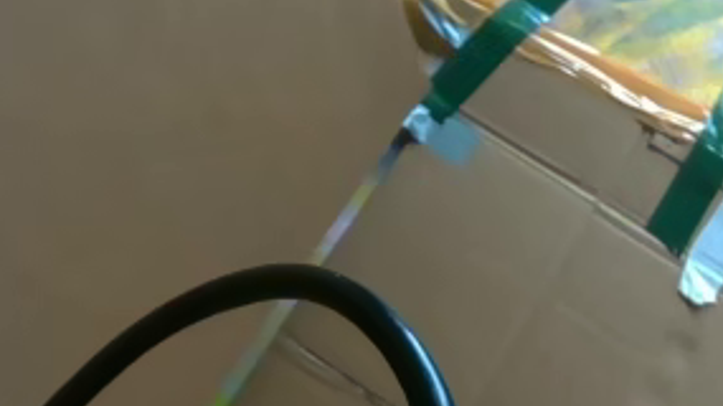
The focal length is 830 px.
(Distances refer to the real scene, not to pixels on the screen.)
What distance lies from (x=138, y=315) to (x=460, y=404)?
0.416 m

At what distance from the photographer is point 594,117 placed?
0.890 m

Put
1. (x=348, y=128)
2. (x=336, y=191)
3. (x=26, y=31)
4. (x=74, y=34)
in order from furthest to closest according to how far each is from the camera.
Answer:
(x=336, y=191), (x=348, y=128), (x=74, y=34), (x=26, y=31)

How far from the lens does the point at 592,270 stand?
862mm

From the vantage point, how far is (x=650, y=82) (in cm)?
88.6

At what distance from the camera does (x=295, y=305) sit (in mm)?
906

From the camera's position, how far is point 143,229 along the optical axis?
50.2 cm

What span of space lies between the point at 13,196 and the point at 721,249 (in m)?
0.707

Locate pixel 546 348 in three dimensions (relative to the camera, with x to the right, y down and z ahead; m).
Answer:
(0.197, 0.154, 0.856)

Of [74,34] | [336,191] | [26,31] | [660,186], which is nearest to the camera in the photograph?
[26,31]

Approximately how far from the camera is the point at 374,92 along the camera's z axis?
0.707m

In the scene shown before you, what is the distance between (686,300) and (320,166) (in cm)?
42.5

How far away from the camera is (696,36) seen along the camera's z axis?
0.890m

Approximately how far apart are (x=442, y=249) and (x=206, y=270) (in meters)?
0.343

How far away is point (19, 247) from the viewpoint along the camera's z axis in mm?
411

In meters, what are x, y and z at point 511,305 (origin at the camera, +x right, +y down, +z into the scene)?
(0.161, 0.110, 0.869)

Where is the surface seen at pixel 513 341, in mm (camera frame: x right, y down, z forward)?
(163, 147, 862)

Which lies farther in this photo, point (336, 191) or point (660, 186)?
point (660, 186)

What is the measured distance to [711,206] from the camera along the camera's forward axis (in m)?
0.853

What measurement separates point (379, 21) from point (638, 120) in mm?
390

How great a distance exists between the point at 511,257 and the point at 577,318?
0.095 metres

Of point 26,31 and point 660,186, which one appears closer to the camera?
point 26,31

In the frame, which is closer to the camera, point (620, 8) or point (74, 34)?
point (74, 34)
